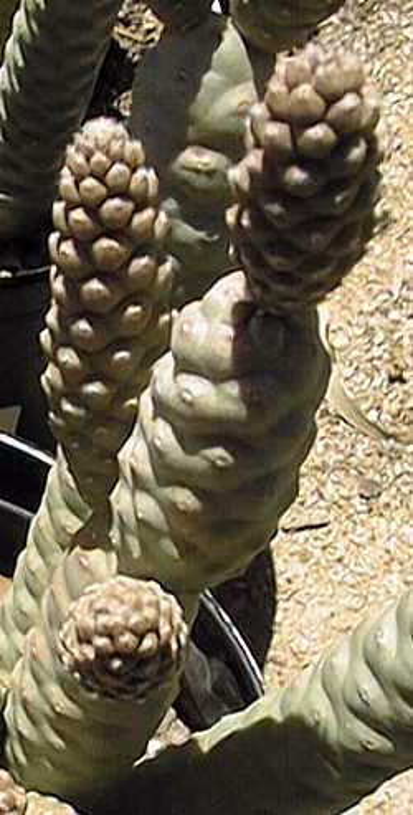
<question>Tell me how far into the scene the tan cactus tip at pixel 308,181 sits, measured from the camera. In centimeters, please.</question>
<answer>60.8 centimeters</answer>
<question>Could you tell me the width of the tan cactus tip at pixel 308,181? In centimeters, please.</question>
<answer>3.1 centimeters</answer>
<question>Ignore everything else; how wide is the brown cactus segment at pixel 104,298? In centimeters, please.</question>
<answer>2.9 centimeters</answer>
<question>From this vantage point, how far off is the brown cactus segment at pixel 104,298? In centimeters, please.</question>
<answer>70.7 centimeters</answer>
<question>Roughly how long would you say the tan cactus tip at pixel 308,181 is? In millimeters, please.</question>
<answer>56 millimeters</answer>
